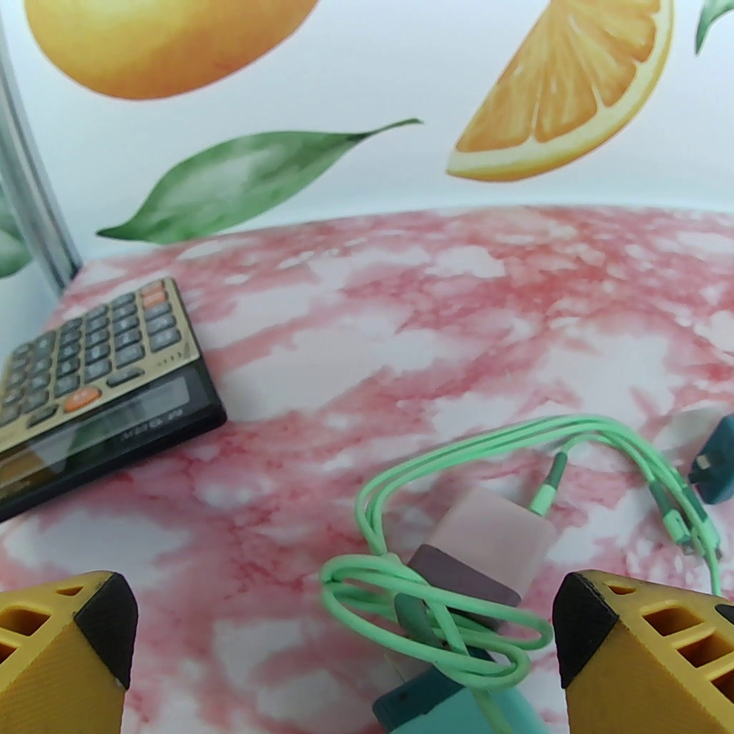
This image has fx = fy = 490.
| the calculator left/right of gripper | Left |
| the calculator forward offset from the gripper tips along the gripper's axis | 14.7 cm |
